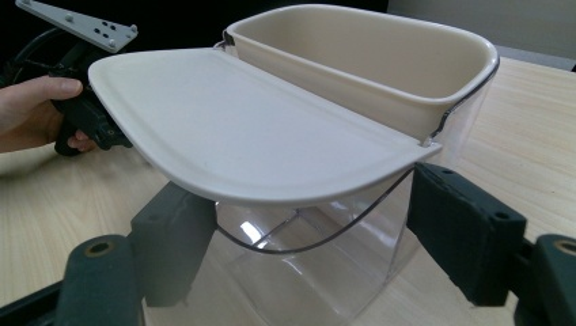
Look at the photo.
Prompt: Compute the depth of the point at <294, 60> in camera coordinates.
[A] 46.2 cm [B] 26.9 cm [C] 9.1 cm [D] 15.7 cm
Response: D

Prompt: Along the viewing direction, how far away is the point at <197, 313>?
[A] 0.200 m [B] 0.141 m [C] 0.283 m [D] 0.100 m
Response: A

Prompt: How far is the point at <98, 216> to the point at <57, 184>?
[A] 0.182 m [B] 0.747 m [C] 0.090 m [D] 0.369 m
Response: C

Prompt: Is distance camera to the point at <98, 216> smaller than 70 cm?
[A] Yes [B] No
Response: A

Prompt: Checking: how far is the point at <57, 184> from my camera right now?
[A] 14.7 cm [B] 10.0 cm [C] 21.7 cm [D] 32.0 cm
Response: D

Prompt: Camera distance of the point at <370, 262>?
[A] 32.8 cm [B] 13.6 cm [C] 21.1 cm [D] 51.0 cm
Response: C

